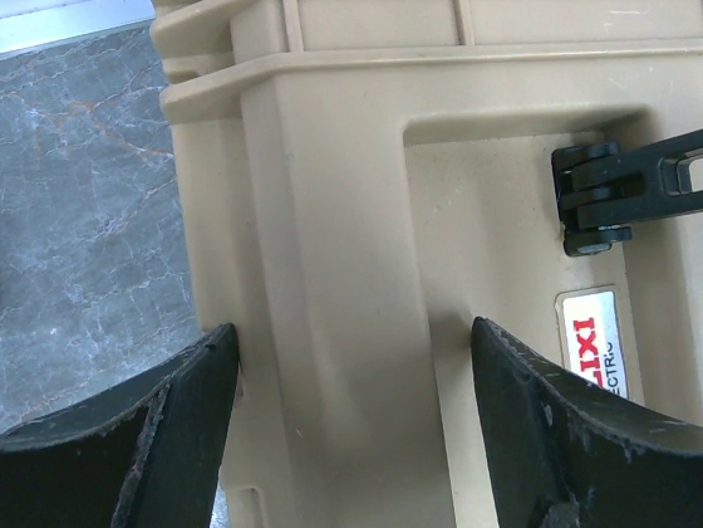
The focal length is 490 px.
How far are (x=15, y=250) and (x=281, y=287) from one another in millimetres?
249

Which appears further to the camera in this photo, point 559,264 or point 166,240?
point 166,240

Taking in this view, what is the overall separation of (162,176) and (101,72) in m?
0.077

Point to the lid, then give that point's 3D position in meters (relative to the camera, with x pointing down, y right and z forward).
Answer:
(330, 157), at (-0.030, -0.006, 0.139)

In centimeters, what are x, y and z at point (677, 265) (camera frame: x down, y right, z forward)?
(0.1, 11.3, 16.8)

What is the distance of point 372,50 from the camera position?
0.141m

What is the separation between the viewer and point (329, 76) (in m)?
0.139

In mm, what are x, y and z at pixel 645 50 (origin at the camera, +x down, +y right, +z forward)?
(-74, 102, 168)

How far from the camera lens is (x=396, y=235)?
0.144 m

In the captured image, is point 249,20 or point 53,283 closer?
point 249,20

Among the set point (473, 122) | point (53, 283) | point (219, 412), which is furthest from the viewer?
point (53, 283)

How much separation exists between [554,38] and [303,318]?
12.2cm

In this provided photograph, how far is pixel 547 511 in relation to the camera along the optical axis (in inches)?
3.42

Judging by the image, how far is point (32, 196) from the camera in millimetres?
308

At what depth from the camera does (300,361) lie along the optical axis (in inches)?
5.48

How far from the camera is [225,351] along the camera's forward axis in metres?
0.131

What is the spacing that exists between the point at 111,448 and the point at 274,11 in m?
0.116

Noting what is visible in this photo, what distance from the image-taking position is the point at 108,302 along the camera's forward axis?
0.313 meters
